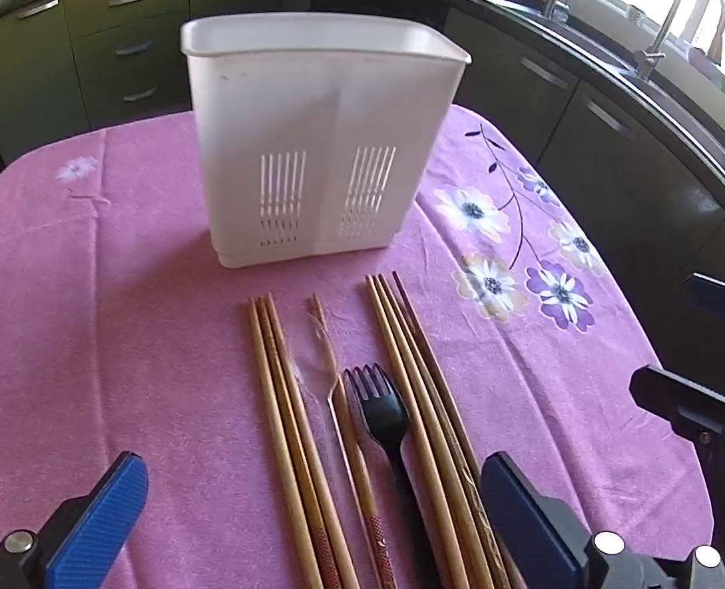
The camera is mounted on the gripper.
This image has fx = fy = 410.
**The white slotted holder at (316,134) or the point at (325,227): which one is nearer the camera?**
The white slotted holder at (316,134)

**The pink flowered tablecloth at (157,227) or the black plastic fork at (383,413): which one is nearer the camera?**
The black plastic fork

**The point at (332,331) or the point at (26,158): which one is nearer the camera?**
The point at (332,331)

**The point at (43,480) or the point at (21,248): which one is nearer the camera?**
The point at (43,480)

**The point at (244,393) or the point at (631,149): which one is nearer the camera?**
The point at (244,393)

**Quick check: how far is the white slotted holder at (316,134) from the black plastic fork at (383,413) in centimeters?**
About 15.4 cm

**Between the point at (244,393) and the pink flowered tablecloth at (157,227), how far is it in centimeters?**
About 15.2 cm

